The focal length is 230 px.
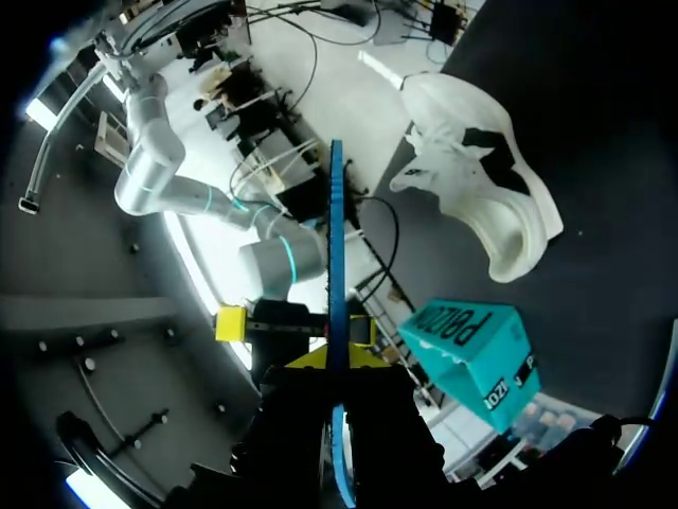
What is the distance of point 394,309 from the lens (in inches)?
127.68

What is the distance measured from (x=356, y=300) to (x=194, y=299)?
7.497 ft

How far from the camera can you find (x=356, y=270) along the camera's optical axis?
3.29m

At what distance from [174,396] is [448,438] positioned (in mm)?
3553

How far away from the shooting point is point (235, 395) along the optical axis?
261.7 centimetres

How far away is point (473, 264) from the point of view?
0.41m

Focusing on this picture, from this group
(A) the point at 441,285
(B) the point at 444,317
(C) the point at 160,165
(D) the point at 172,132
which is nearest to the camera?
(C) the point at 160,165

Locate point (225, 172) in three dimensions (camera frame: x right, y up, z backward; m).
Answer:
(-1.956, 1.503, -3.260)

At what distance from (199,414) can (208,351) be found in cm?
96.6

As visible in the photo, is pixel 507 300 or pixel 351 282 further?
pixel 351 282

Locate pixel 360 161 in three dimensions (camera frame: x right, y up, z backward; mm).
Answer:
(221, 1030, -2179)

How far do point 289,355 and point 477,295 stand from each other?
17.53 inches

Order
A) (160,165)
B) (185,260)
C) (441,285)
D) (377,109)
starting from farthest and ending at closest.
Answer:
(185,260) > (377,109) > (441,285) > (160,165)

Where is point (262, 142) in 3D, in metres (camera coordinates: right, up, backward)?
(-1.310, 1.991, -3.258)

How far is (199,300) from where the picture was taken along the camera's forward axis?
2.54 m

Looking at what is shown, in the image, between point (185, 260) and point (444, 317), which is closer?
point (444, 317)

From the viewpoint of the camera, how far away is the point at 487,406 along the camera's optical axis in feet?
1.00

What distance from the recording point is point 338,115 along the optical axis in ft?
6.24

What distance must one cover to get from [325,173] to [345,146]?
1.00m

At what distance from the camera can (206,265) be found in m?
3.09

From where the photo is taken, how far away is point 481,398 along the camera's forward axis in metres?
0.45

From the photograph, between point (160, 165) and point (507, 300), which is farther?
point (507, 300)

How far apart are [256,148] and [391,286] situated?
2773 millimetres
